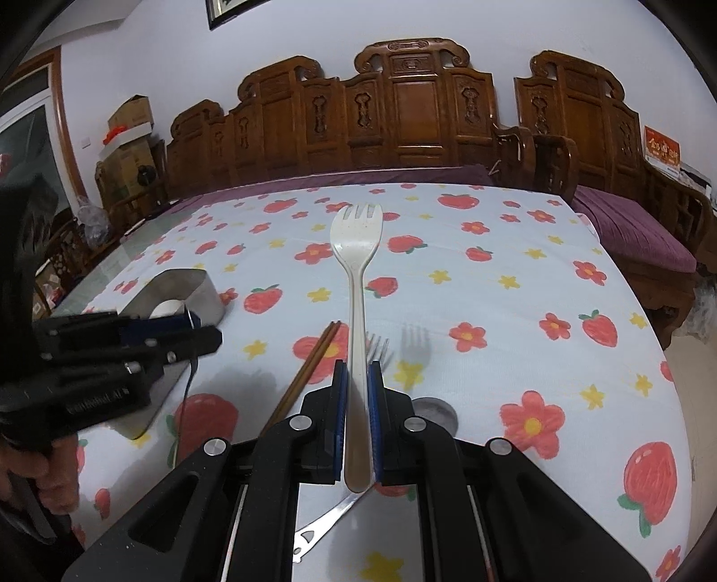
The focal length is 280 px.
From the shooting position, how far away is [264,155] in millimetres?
1287

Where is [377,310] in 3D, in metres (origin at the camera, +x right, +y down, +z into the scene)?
(0.021, 0.008, 0.276)

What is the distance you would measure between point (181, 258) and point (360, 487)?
544 mm

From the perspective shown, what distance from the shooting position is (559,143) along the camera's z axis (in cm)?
48.9

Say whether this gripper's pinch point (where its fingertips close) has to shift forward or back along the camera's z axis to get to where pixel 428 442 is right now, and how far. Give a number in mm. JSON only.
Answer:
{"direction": "back", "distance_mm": 60}

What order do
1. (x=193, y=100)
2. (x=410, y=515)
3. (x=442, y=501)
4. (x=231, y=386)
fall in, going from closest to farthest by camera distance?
(x=442, y=501) < (x=410, y=515) < (x=231, y=386) < (x=193, y=100)

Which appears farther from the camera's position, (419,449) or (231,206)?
(231,206)

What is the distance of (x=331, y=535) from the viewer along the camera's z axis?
0.124m

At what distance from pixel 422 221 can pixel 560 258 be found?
0.219 metres

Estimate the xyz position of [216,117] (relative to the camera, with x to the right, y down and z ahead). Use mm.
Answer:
(-861, -1131, 1253)

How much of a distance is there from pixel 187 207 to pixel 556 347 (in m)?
1.743

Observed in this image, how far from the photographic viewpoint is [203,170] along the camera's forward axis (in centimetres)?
145.2

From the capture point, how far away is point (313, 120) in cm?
112.9

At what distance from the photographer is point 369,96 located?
3.288ft

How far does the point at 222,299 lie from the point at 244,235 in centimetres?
20.2

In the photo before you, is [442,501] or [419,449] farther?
[419,449]

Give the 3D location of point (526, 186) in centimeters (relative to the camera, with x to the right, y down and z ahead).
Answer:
(41.4, -28.4, 54.0)

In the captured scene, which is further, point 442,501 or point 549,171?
point 549,171

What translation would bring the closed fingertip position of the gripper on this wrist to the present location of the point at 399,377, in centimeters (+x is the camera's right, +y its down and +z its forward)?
(3.2, 2.3, 8.4)

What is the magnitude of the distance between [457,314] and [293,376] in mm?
162

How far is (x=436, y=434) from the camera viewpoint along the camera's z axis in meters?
0.072

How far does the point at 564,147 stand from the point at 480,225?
0.442 metres

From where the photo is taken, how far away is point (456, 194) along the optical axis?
0.494 meters

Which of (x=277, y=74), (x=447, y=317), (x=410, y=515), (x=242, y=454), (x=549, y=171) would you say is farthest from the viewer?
(x=277, y=74)

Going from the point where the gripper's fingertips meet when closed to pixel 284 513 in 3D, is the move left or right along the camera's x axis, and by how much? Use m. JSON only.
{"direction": "left", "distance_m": 0.017}

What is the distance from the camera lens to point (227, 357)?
0.253 metres

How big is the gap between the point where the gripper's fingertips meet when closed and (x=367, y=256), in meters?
0.068
